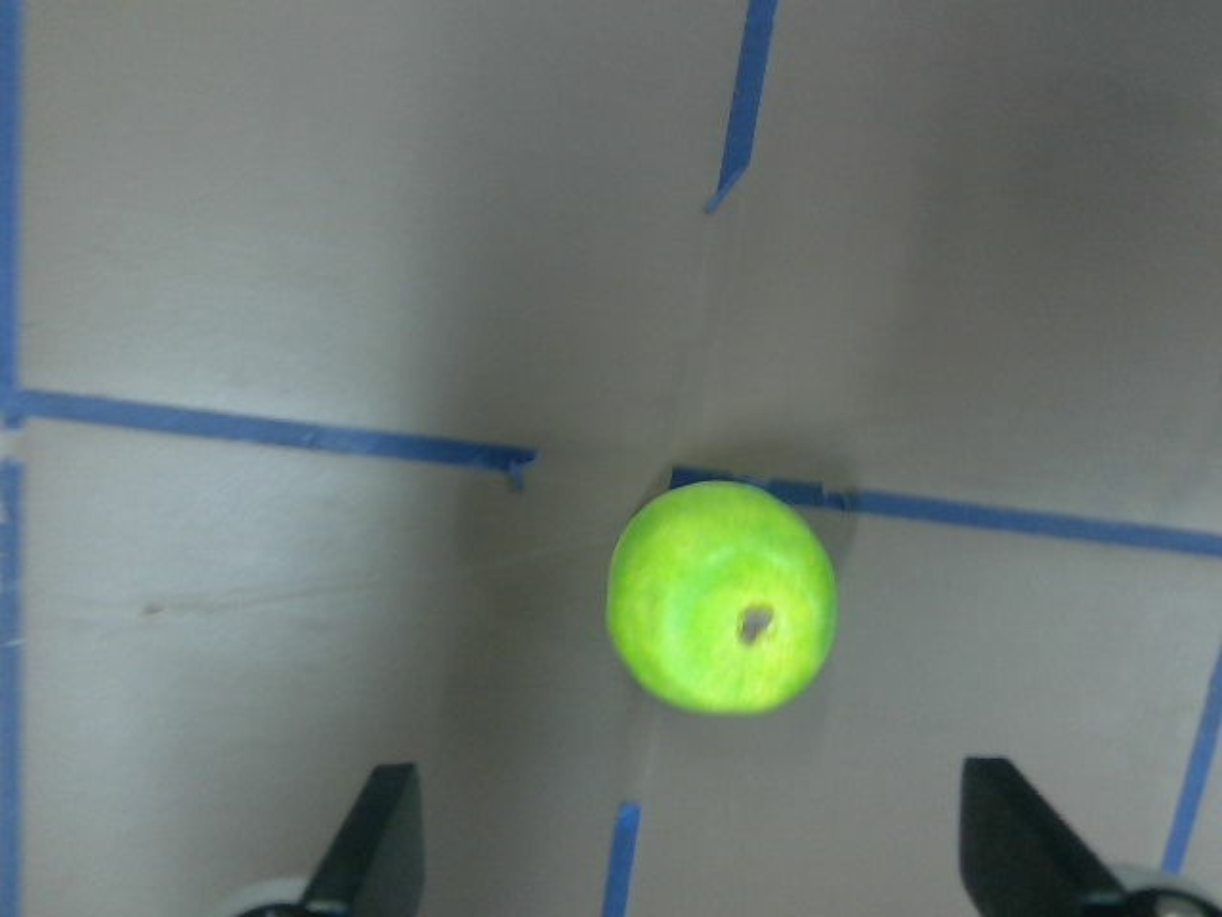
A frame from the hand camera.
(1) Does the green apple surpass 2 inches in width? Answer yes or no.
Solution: yes
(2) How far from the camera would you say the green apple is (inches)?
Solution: 10.9 inches
